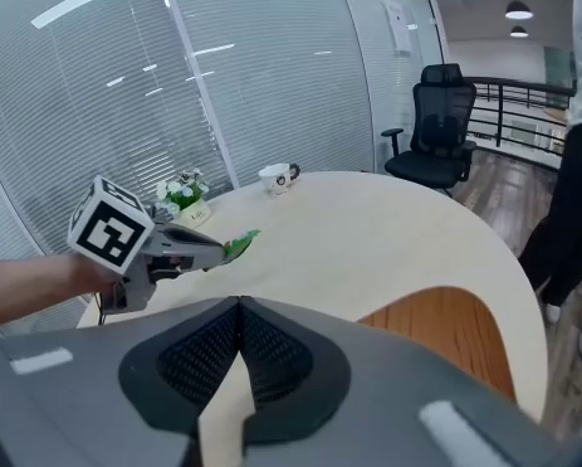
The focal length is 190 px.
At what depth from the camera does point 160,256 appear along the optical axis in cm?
17.6

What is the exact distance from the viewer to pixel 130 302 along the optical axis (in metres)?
0.172

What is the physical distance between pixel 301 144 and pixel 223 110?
454 mm

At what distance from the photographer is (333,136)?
3.496 feet

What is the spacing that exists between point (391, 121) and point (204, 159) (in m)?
1.438

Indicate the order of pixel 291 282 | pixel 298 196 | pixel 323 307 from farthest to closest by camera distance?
pixel 298 196
pixel 291 282
pixel 323 307

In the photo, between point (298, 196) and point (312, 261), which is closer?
point (312, 261)

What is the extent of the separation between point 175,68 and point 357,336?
94.5 centimetres

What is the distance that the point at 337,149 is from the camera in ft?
3.686

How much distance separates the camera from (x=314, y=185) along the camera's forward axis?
0.624 meters

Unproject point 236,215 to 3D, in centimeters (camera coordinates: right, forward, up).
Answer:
(-16.8, 57.4, 5.3)

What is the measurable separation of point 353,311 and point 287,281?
4.93 inches

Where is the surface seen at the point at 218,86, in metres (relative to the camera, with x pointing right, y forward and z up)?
(-0.285, 0.615, 0.622)

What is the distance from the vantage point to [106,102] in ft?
1.335

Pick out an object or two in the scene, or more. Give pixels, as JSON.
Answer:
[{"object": "packet", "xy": [243, 244]}]

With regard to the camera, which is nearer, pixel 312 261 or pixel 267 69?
pixel 312 261

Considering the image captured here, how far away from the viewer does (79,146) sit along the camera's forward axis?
416 mm

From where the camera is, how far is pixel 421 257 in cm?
32.9
